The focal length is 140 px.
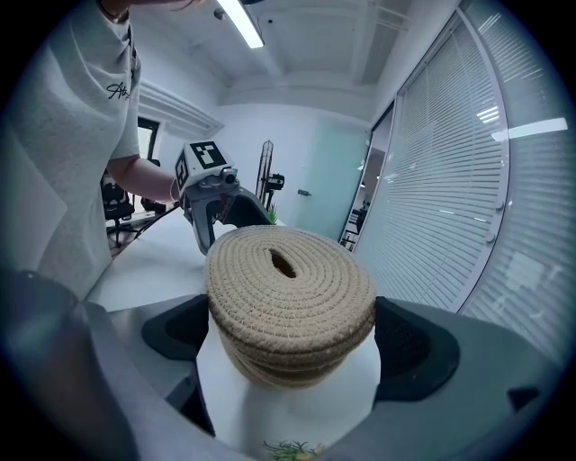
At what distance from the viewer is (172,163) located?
193.0cm

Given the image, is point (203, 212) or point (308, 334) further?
point (203, 212)

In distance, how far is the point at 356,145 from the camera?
70.68 inches

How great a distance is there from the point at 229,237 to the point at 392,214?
1.04 m

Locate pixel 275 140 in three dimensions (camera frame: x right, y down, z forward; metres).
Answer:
(-0.224, -1.526, 2.053)

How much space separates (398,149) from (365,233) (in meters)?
0.79

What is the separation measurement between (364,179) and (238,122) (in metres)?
2.52

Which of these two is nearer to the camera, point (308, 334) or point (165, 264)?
point (308, 334)

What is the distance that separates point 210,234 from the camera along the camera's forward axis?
171mm

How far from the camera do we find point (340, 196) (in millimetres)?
2059

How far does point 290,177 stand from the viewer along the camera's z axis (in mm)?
2148

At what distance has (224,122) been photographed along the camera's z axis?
85.66 inches

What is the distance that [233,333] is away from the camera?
2.78 inches

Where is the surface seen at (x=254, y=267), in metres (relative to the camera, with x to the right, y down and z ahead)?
(-0.028, 0.030, 0.105)

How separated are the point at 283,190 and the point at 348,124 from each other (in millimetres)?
1536

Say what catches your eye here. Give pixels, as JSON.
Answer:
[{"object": "matching rope box", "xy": [280, 365]}]

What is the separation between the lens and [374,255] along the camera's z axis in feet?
3.01

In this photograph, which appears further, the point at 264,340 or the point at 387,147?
the point at 387,147
